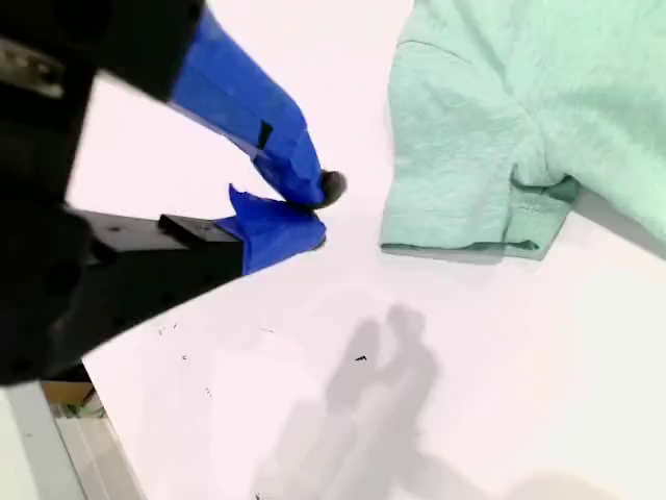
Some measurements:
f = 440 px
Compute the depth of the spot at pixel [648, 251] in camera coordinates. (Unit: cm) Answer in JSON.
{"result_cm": 14.8}
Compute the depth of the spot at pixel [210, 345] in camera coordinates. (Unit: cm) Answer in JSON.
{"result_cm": 25.2}
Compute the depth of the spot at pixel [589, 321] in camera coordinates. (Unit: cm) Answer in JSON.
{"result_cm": 15.0}
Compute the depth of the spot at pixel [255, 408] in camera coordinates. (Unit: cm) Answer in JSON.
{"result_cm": 21.7}
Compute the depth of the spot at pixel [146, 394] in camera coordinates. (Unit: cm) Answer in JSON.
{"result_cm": 26.9}
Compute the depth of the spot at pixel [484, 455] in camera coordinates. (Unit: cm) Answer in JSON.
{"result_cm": 15.3}
